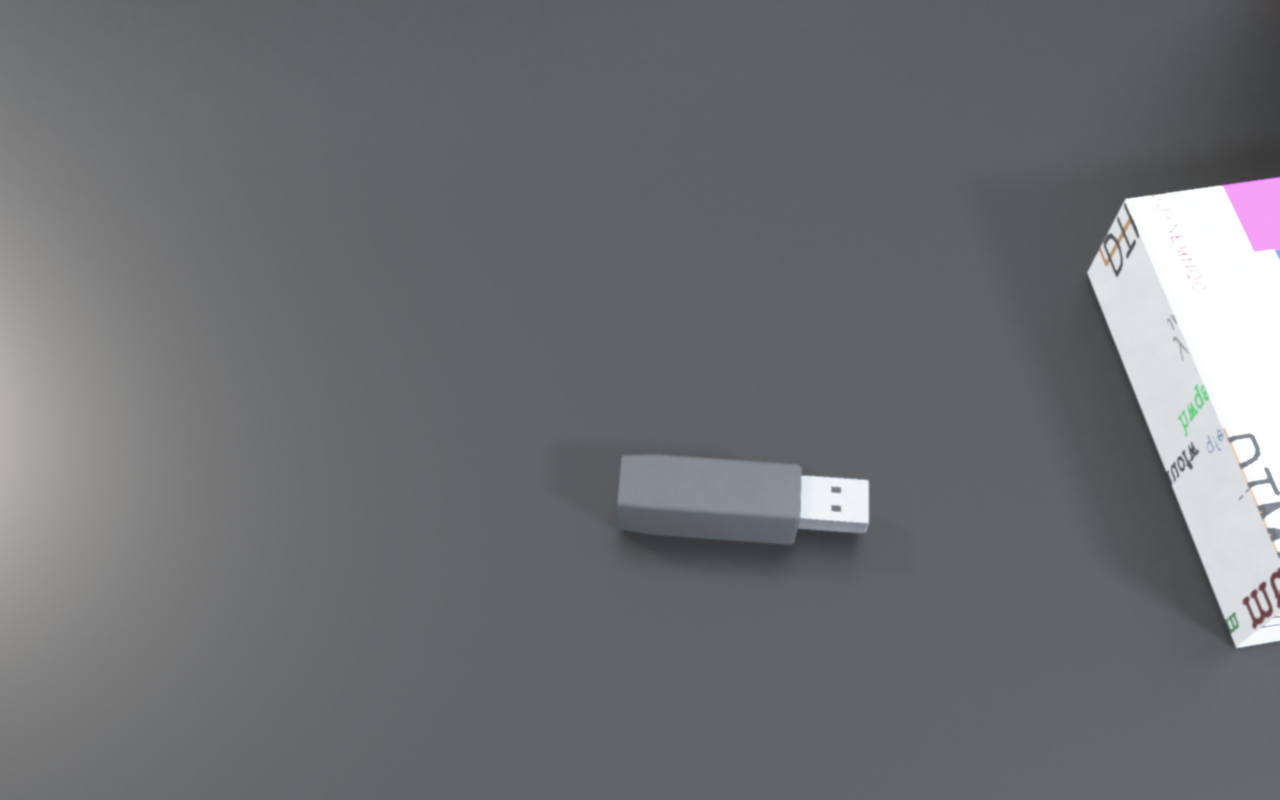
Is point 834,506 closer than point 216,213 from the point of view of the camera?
Yes

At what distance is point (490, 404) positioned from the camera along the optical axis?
250 millimetres

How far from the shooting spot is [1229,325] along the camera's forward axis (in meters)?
0.23

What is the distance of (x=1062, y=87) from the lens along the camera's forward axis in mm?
287

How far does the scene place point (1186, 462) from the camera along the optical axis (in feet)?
0.77

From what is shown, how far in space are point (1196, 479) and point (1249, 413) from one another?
17mm

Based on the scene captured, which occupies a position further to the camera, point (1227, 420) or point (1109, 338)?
point (1109, 338)

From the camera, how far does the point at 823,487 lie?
231 millimetres

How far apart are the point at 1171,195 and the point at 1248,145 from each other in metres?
0.05

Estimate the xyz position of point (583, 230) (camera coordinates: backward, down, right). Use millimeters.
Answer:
(-270, -34, -11)

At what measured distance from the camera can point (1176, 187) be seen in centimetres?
27.4

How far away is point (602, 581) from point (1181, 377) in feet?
0.35

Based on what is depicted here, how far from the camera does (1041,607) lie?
0.23m

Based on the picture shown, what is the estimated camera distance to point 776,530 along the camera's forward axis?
23.1cm

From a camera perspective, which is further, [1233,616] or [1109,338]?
[1109,338]

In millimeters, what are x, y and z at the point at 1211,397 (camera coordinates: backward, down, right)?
(-223, 0, 95)

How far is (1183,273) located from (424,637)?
0.481 ft
